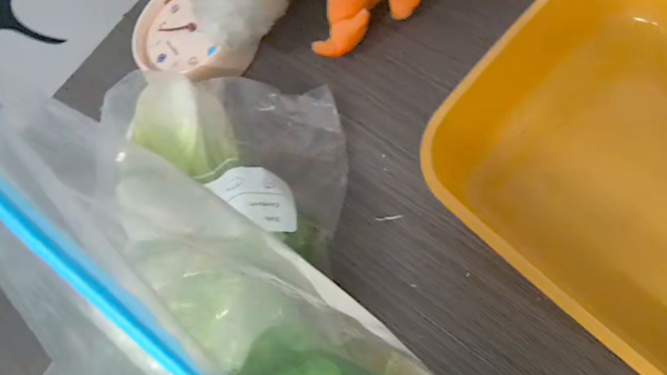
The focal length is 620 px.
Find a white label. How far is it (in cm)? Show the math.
Location: (252, 187)
Endpoints: (227, 171), (296, 222)
Size in pixels = √((296 − 227)² + (222 − 171)²) = 86 px
Physical size ≈ 6.1 cm
Distance from the camera = focal length × physical size ÷ size in pixels = 620 × 6.1 ÷ 86 = 44.0 cm
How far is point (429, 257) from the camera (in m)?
0.478
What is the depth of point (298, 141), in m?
0.528
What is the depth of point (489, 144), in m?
0.472
